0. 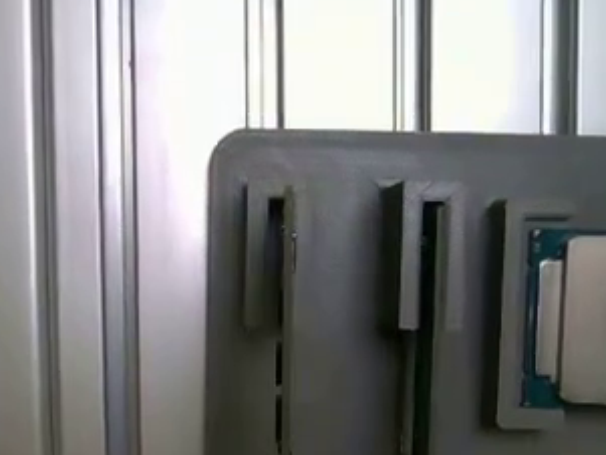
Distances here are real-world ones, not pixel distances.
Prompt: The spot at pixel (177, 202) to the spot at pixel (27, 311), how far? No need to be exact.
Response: ~0.05 m

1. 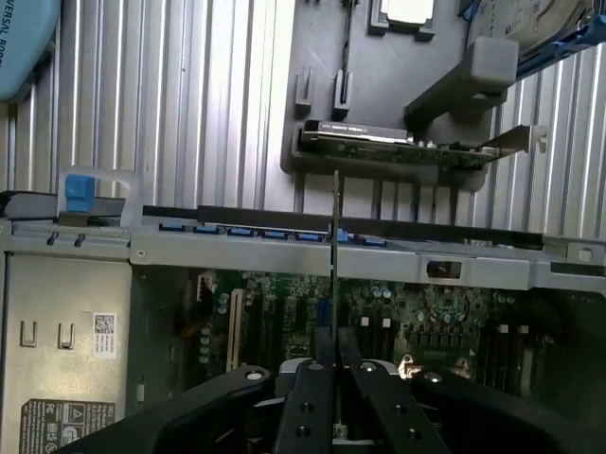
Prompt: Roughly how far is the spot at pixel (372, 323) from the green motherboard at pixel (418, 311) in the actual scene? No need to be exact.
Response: ~0.05 m

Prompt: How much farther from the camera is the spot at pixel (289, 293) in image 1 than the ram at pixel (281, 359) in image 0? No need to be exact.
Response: 0.15 m

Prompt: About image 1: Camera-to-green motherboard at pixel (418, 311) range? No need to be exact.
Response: ~0.36 m

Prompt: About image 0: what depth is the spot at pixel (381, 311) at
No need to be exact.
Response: ~0.21 m

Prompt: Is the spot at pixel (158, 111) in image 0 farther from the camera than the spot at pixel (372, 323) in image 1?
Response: no

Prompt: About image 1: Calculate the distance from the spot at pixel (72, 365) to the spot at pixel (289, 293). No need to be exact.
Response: ~0.19 m

